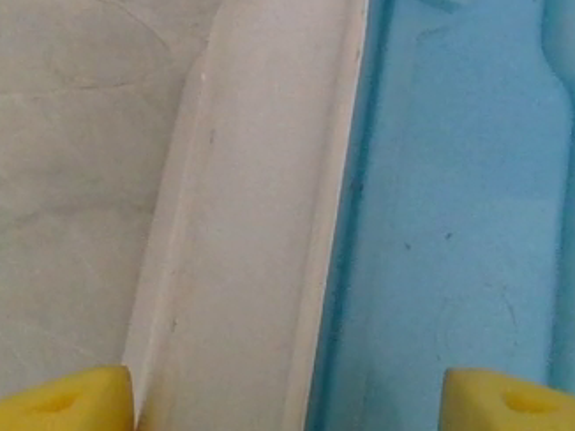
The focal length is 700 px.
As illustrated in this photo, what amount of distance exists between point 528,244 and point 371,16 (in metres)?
0.044

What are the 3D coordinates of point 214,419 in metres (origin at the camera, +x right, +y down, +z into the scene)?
(-0.009, 0.024, 0.084)

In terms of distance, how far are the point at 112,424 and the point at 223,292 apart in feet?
0.064

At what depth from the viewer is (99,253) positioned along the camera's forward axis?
25.7 cm

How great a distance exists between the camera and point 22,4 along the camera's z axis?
24.7cm

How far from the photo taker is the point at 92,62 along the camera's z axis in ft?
0.844

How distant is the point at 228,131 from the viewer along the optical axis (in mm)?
87

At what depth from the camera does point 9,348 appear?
0.800ft

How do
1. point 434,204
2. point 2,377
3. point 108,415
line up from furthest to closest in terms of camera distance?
point 2,377, point 434,204, point 108,415

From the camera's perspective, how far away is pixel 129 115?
26.3 centimetres

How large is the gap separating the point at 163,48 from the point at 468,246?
19.3cm

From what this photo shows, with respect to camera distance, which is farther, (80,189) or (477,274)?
(80,189)

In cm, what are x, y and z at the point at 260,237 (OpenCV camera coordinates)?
(-0.3, 0.3, 8.7)

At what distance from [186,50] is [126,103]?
3.3 centimetres

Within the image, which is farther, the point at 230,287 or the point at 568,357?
the point at 568,357

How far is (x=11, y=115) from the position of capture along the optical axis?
0.803 ft

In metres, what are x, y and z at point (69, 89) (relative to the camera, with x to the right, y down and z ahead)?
(-0.081, -0.047, 0.254)

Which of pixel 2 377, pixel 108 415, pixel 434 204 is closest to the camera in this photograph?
pixel 108 415

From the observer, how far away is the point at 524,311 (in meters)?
0.110

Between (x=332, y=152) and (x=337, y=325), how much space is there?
0.023 m

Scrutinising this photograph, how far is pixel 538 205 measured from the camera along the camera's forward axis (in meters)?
0.113

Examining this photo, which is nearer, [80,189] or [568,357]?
[568,357]

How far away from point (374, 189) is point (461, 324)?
25 mm
